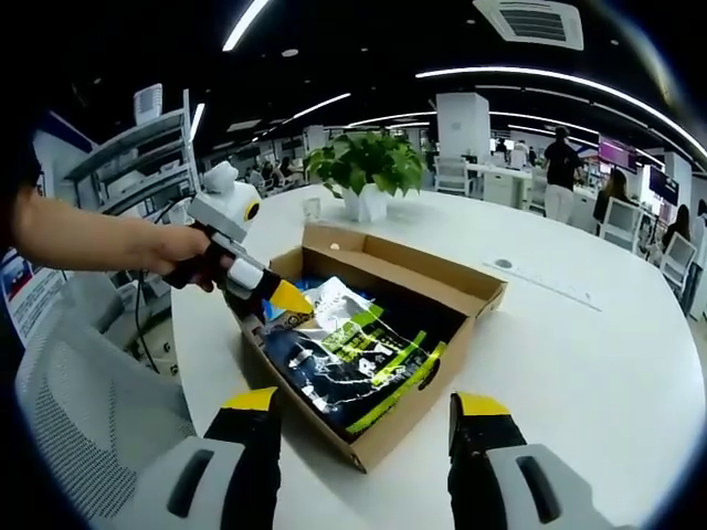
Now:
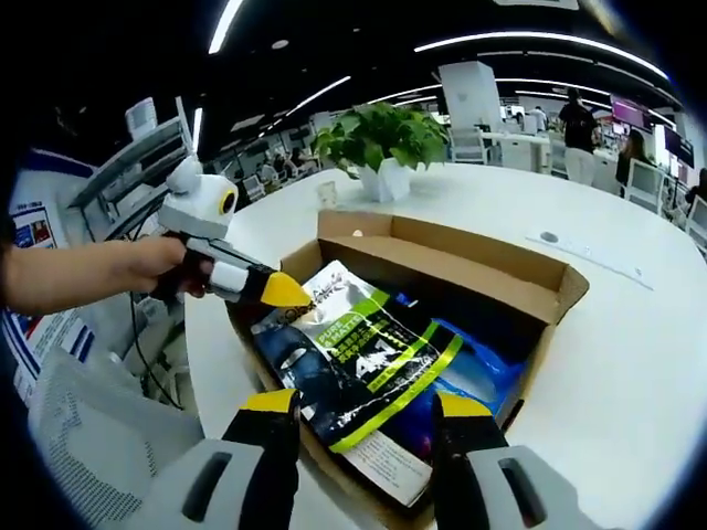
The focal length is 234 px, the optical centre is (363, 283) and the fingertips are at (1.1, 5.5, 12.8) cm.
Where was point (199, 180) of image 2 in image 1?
[233, 185]
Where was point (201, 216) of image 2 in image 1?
[230, 217]
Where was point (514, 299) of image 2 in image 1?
[452, 303]
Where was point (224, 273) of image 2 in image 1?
[242, 270]
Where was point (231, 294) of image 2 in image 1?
[243, 290]
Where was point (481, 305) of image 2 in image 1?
[427, 305]
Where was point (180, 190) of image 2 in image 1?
[215, 189]
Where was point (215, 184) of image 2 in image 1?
[246, 192]
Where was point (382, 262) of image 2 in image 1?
[352, 269]
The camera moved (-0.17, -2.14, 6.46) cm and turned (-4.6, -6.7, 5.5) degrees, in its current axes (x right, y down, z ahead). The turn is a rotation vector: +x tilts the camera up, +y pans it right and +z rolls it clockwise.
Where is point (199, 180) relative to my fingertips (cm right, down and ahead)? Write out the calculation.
In image 1: (233, 185)
Lens distortion: too large to triangulate
Estimated depth ≈ 16.5 cm
Right of the camera ≈ -15.5 cm
Down from the camera ≈ -9.8 cm
From the fingertips = (right, down, depth) − fingertips = (-15.5, -9.8, 16.5) − (1.1, 5.5, 12.8) = (-16.6, -15.3, 3.7) cm
Between the fingers? no
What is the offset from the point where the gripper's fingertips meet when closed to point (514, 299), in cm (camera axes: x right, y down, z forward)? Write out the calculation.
In image 1: (452, 303)
Lens distortion: too large to triangulate
Estimated depth ≈ 15.9 cm
Right of the camera ≈ 12.1 cm
Down from the camera ≈ 1.3 cm
From the fingertips = (right, down, depth) − fingertips = (12.1, 1.3, 15.9) − (1.1, 5.5, 12.8) = (11.0, -4.2, 3.1) cm
Between the fingers? no
